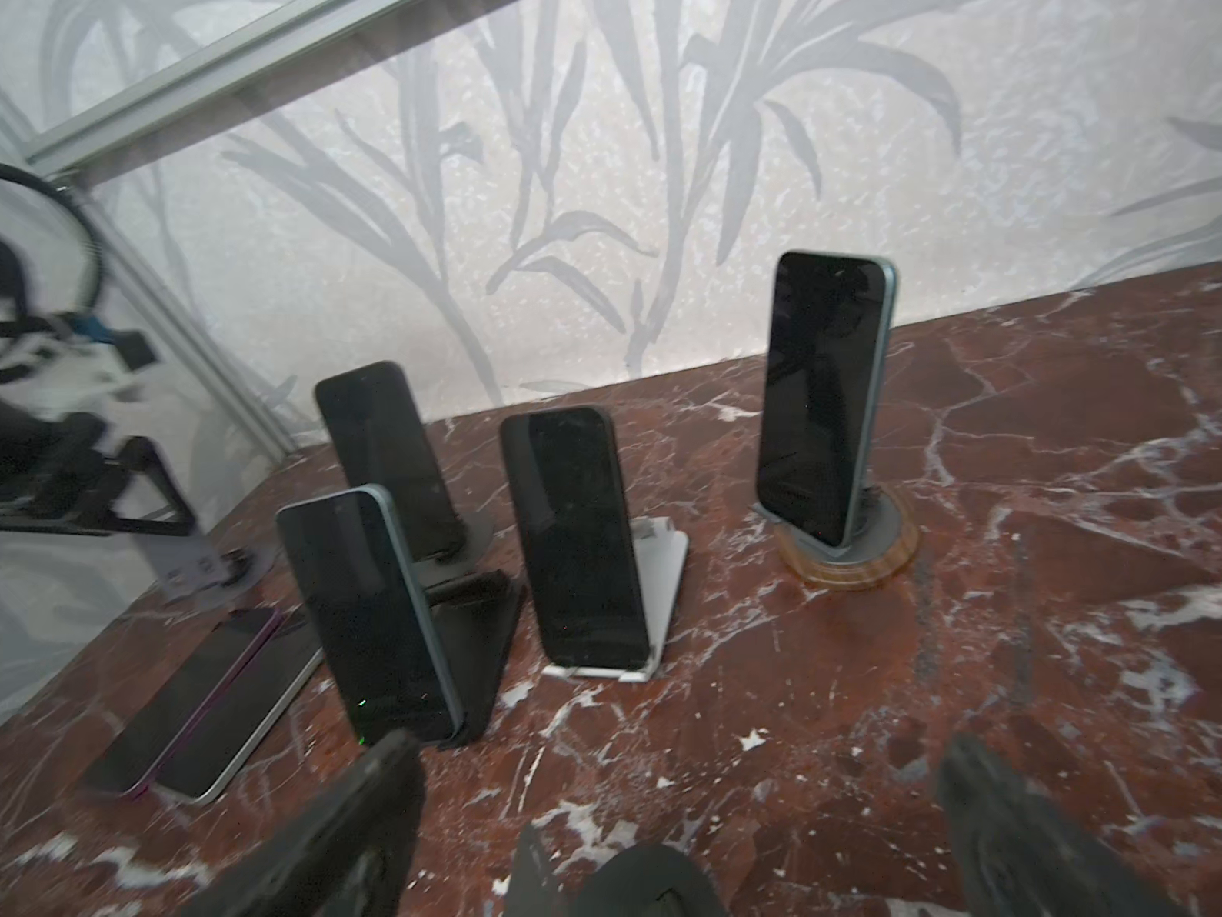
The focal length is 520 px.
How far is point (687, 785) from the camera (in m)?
0.266
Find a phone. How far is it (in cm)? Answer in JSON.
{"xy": [833, 293], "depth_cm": 26.0}
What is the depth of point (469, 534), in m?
0.485
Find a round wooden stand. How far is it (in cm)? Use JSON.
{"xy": [854, 572], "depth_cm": 32.0}
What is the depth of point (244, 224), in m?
0.623
